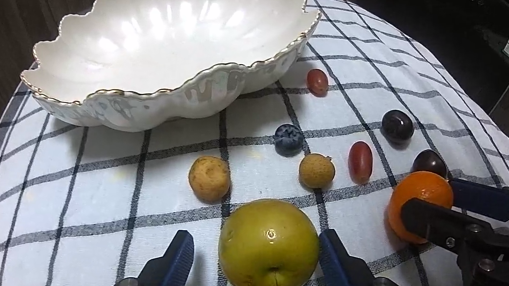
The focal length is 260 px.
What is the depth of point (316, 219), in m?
0.152
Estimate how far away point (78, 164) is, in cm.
17.0
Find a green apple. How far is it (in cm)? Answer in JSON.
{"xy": [269, 244], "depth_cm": 9.6}
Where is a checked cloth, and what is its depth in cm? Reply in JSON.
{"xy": [72, 208], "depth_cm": 14.9}
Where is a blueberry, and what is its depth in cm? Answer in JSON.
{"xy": [288, 139], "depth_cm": 17.3}
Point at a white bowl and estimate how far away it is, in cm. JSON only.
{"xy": [153, 53], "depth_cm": 24.8}
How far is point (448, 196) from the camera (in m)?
0.118
